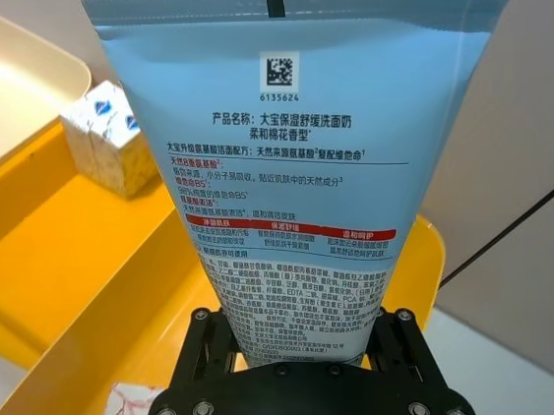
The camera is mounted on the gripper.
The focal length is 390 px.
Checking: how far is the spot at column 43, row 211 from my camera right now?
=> 40.5cm
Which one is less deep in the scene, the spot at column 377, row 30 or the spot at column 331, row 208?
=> the spot at column 377, row 30
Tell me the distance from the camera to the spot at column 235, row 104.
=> 7.4cm
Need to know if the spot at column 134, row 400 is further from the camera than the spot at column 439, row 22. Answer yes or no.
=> yes
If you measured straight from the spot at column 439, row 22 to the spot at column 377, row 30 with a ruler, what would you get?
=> 1.0cm
